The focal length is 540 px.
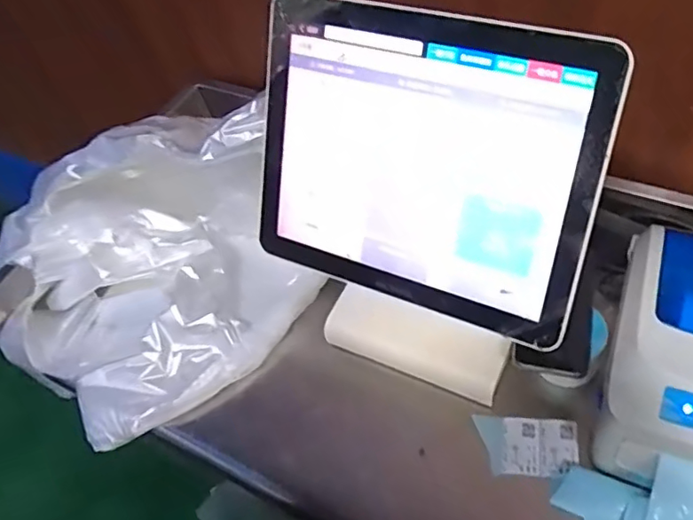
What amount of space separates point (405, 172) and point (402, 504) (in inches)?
13.99

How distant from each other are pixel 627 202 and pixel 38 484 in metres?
1.57

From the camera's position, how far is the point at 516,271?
485 millimetres

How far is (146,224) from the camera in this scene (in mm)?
806

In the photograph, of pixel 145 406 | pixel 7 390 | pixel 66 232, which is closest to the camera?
pixel 145 406

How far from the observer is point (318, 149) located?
1.886 ft

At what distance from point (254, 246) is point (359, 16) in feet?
1.34

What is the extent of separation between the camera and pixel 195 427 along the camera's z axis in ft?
2.30

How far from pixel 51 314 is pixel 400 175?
56.6cm

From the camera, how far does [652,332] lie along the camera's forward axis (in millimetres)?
441

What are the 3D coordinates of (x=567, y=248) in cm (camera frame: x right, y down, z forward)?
(19.2, -1.0, 44.8)

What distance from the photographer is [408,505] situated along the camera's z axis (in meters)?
0.60

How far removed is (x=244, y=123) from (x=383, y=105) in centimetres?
17.0

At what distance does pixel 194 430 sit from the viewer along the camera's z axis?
698mm

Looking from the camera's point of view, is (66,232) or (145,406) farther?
(66,232)

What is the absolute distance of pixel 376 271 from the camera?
0.57m

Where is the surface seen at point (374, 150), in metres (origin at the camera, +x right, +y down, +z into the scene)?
(0.030, -0.109, 0.537)

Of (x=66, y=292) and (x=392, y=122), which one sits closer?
(x=392, y=122)

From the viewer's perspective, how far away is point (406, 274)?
0.55 meters

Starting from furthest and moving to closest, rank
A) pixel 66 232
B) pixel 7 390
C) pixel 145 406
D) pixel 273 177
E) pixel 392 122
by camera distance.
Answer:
pixel 7 390, pixel 66 232, pixel 145 406, pixel 273 177, pixel 392 122

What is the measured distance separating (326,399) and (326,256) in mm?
194

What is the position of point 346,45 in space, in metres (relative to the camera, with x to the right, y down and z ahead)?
(0.002, -0.203, 0.513)

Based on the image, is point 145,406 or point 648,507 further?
point 145,406
